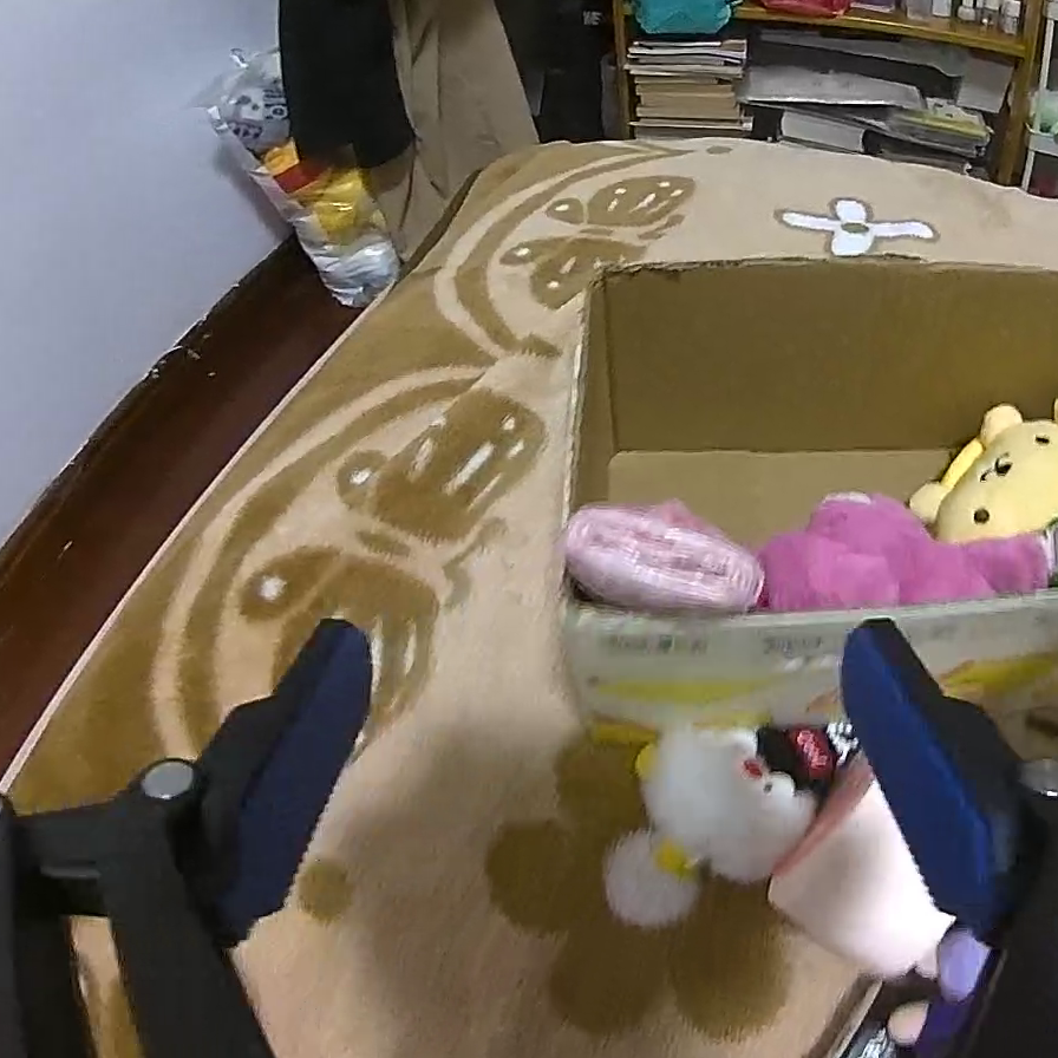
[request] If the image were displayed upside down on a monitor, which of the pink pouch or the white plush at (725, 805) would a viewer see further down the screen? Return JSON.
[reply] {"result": "the pink pouch"}
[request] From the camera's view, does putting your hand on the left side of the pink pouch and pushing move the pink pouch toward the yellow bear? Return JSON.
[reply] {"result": "yes"}
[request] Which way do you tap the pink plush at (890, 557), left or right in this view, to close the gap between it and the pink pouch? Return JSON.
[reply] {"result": "left"}
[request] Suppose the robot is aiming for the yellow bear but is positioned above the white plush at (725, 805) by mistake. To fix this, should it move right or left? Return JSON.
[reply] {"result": "right"}
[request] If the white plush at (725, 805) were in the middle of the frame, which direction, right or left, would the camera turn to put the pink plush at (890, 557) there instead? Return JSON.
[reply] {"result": "right"}
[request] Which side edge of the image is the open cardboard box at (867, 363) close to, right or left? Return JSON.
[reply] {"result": "right"}
